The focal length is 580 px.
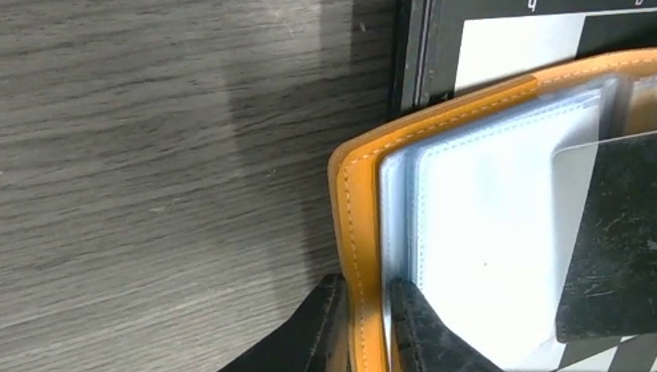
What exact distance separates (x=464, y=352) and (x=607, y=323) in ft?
0.378

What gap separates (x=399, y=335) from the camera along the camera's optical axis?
0.100 meters

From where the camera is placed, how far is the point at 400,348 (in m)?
0.094

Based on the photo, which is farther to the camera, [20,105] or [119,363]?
[119,363]

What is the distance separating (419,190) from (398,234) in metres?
0.012

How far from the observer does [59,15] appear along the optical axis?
0.113 meters

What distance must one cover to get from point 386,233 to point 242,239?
0.043 metres

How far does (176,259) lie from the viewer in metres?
0.150

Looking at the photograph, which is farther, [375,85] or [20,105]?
[375,85]

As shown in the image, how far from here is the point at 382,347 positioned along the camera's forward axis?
15.5 cm

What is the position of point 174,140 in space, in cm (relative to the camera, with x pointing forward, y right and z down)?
(13.4, -3.5, -1.0)

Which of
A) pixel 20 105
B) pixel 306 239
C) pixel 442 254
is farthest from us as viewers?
pixel 306 239

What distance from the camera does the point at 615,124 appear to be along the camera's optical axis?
146mm

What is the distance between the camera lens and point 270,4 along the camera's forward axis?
0.128m

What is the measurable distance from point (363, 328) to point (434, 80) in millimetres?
66

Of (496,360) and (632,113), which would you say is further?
(496,360)

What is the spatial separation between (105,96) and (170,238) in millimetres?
39

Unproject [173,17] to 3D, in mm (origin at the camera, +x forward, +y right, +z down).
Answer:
(121, -31, -34)

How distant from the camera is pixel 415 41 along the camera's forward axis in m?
0.121

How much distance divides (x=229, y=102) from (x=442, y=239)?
0.060 m

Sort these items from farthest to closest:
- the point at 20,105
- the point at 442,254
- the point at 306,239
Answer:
1. the point at 306,239
2. the point at 442,254
3. the point at 20,105

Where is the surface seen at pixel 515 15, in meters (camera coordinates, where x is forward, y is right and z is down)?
(0.129, 0.043, -0.039)

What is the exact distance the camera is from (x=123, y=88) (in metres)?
0.124
